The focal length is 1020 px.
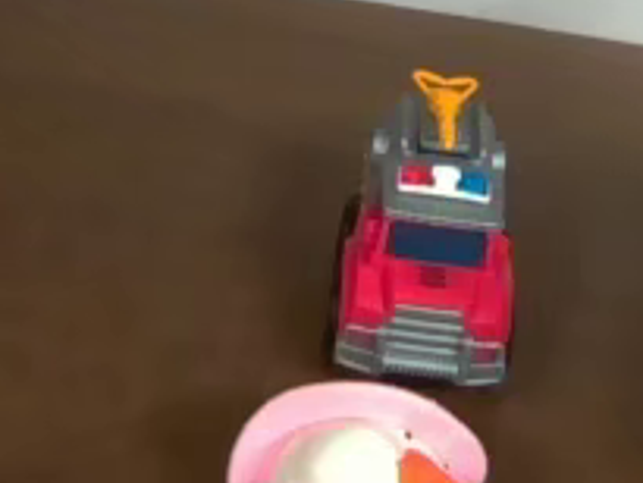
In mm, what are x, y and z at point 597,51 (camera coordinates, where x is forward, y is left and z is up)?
(584, -163, 112)

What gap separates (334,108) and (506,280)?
0.629 ft

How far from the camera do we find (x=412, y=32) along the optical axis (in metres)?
0.579

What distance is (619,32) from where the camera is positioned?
0.598 metres

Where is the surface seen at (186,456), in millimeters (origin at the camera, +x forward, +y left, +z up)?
(314, 39, -63)

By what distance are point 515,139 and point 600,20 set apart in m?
0.154

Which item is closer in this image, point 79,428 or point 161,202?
point 79,428

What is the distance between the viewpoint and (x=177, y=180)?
43.3cm

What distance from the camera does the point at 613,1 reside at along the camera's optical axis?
1.925 feet

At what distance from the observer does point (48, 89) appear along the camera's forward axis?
48.4cm

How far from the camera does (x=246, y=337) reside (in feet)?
1.177

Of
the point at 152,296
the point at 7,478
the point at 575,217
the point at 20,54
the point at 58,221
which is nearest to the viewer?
the point at 7,478

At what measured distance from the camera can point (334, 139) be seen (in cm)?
47.4

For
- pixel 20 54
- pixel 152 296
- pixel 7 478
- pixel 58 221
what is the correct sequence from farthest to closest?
pixel 20 54, pixel 58 221, pixel 152 296, pixel 7 478

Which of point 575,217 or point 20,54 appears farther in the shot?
point 20,54

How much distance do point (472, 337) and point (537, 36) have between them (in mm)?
321

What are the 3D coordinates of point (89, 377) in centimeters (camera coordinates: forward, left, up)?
(33.8, 7.3, -4.3)

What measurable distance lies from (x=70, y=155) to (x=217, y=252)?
0.295 feet

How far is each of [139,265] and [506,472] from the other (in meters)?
0.154

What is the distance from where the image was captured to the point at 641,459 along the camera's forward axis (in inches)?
12.88

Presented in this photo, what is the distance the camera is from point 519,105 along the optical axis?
1.701 ft

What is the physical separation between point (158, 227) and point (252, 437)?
148 millimetres

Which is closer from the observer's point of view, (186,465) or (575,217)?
(186,465)
